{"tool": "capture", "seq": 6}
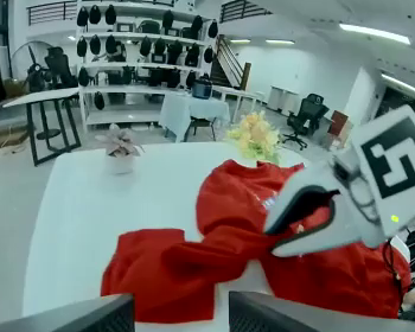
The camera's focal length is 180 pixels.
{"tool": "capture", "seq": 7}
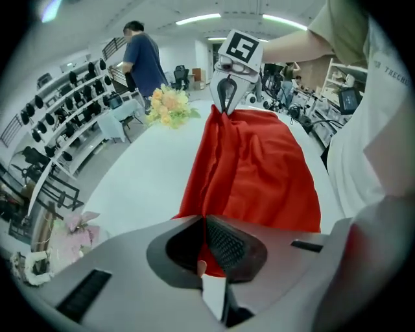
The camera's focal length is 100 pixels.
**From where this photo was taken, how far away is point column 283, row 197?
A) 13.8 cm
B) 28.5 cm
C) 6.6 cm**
A

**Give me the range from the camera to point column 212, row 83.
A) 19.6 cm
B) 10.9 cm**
A

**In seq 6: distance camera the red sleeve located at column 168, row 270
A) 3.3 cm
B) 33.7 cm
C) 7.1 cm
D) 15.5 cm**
D

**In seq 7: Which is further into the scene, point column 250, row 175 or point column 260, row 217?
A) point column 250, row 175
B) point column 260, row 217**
A

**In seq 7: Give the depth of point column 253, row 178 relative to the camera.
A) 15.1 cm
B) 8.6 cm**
A

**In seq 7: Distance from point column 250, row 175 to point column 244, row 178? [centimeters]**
1.3 cm

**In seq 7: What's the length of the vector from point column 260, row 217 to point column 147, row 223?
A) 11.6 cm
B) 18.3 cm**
B

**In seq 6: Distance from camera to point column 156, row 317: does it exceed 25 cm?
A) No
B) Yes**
A

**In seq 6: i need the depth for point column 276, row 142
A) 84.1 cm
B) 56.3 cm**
B

